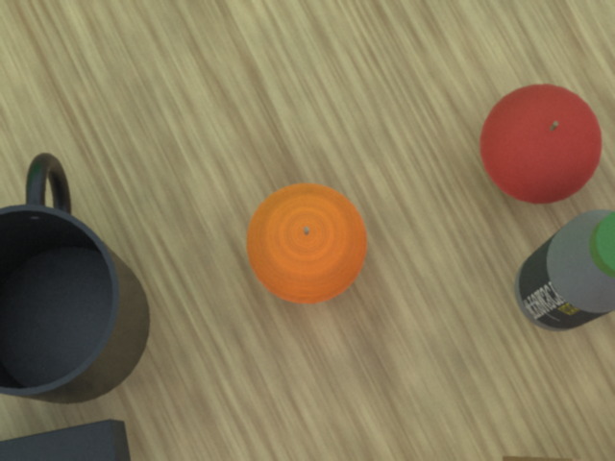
lens-to-mug located at (63, 300) distance (millimeters)	641
distance from camera to the spot at pixel (535, 235) (millimeters)	652
Euclidean distance the mug located at (63, 300) to the spot at pixel (134, 292) (millimeters)	69
the spot at pixel (555, 297) → the spot at pixel (244, 391) length (millimeters)	183
estimated depth of the spot at pixel (134, 292) (millimeters)	591
